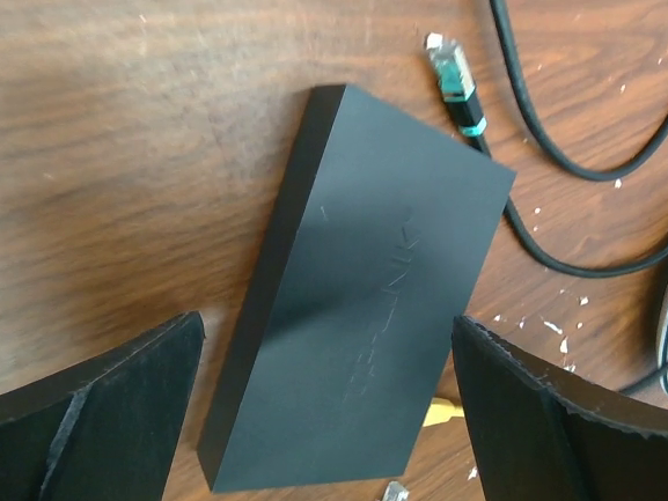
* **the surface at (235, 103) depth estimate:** 16.1 cm
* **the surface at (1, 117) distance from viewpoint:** 13.1 cm
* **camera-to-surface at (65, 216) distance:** 14.5 cm
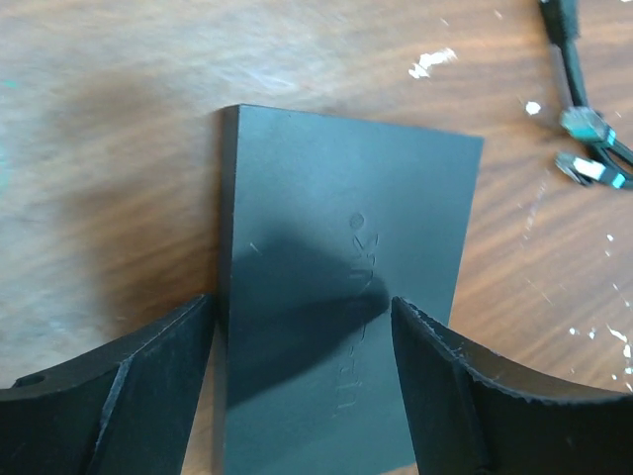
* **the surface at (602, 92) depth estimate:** 21.3 cm
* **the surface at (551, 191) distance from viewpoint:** 21.7 cm
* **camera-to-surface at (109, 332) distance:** 13.9 cm
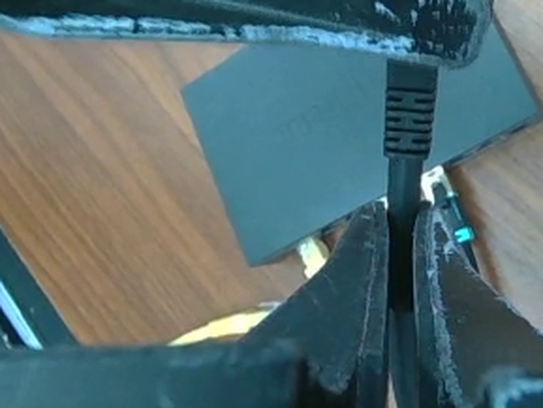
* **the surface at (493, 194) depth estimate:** 33.3 cm
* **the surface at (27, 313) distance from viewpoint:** 48.2 cm
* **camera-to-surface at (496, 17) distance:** 33.0 cm
